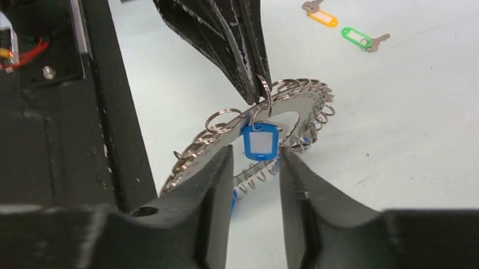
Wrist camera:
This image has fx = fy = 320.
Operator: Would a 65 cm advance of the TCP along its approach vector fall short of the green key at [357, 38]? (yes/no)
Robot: No.
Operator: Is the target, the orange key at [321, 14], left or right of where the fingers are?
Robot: Right.
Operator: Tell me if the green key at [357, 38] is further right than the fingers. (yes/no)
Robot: Yes.
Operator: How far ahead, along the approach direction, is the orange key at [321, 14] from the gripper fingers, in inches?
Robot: 13.8 in.
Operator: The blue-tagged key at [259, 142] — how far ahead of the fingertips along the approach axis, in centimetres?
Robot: 2.7 cm.
